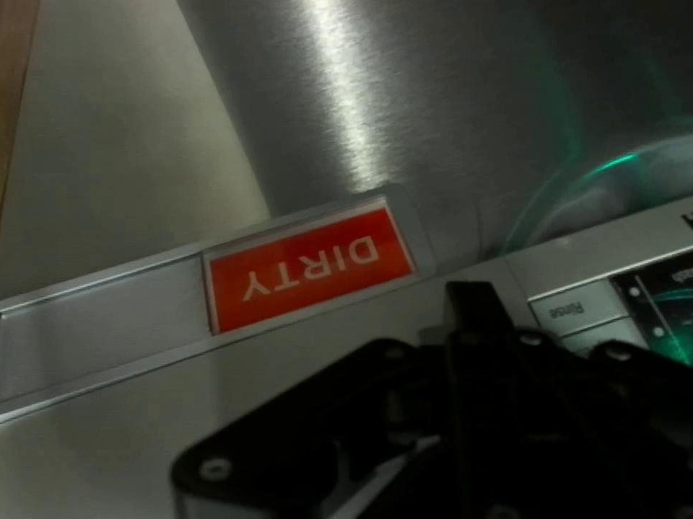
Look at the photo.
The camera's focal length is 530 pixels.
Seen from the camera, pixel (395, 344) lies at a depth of 12.0 centimetres.
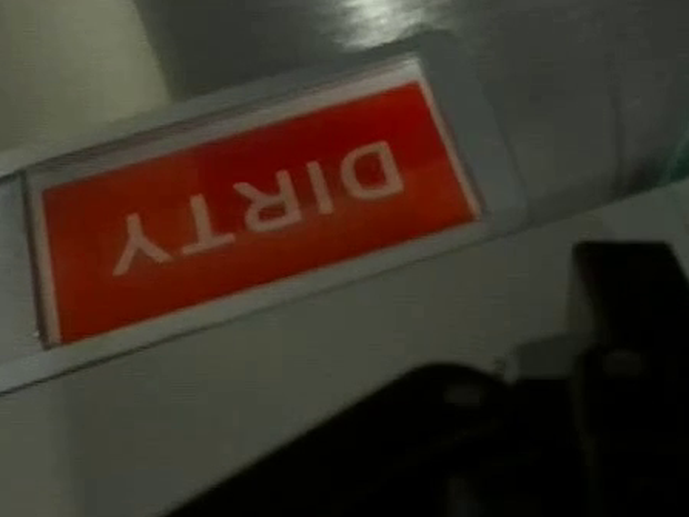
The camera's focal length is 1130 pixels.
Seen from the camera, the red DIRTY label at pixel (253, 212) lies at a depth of 20.6 centimetres.
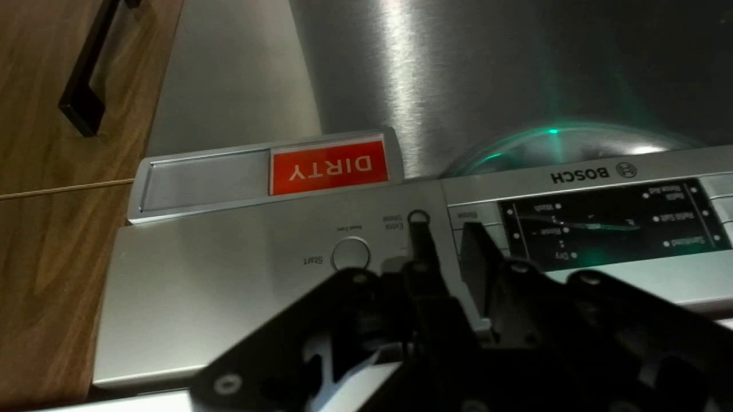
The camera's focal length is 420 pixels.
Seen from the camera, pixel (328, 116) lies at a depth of 31.0 centimetres.
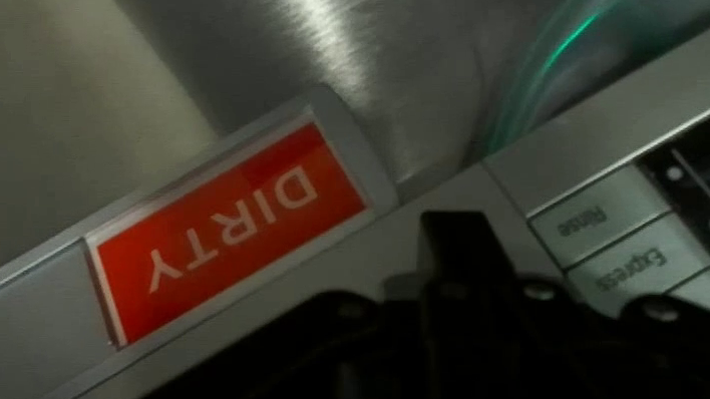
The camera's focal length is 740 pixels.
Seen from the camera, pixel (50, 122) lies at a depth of 25.0 centimetres.
